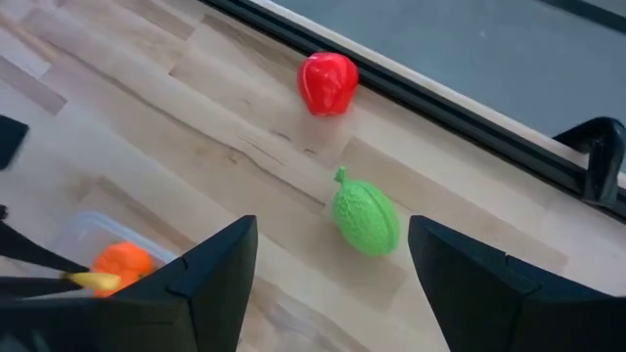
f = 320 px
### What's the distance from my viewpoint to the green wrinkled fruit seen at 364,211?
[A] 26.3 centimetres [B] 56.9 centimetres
A

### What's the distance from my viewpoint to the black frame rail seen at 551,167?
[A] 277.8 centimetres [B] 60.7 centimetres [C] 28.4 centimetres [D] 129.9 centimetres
C

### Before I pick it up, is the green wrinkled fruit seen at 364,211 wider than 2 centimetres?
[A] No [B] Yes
B

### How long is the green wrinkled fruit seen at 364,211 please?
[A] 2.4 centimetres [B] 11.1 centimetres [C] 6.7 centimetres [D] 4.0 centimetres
C

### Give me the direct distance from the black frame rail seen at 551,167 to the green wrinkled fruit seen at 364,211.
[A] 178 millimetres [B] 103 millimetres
A

